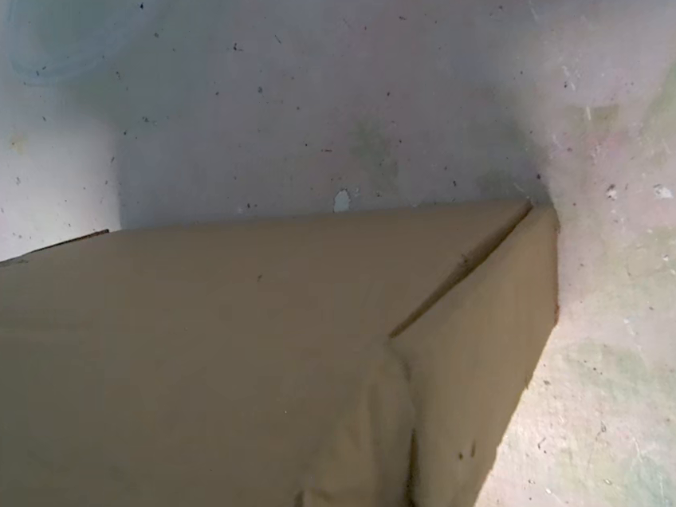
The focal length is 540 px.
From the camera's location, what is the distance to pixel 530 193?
0.230 metres

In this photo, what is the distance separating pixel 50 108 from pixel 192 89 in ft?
0.463

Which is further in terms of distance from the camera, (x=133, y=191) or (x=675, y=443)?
(x=133, y=191)

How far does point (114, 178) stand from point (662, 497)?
1.174 ft

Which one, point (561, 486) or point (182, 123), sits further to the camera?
point (182, 123)

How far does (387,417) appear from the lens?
0.092 metres

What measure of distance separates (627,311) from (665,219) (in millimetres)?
39

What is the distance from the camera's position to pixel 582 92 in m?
0.212

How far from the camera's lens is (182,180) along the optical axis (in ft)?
1.121

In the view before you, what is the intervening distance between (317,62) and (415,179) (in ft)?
0.252

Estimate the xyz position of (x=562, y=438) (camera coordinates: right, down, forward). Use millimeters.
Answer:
(104, 80, 244)

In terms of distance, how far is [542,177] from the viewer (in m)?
0.226

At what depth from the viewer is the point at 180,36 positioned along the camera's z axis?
12.60 inches

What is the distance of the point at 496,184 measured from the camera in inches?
9.32

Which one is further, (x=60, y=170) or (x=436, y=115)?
(x=60, y=170)

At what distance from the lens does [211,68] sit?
31.3 centimetres

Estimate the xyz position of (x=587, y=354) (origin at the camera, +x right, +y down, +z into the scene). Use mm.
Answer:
(110, 41, 231)

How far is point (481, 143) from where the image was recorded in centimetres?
23.8

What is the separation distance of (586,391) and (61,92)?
1.232 ft

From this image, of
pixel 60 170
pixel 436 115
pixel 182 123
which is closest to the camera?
pixel 436 115

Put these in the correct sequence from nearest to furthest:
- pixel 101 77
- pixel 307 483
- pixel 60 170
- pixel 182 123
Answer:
1. pixel 307 483
2. pixel 182 123
3. pixel 101 77
4. pixel 60 170

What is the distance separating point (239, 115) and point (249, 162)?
0.025 metres

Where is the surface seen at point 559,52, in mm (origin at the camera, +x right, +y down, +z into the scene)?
(91, -77, 214)
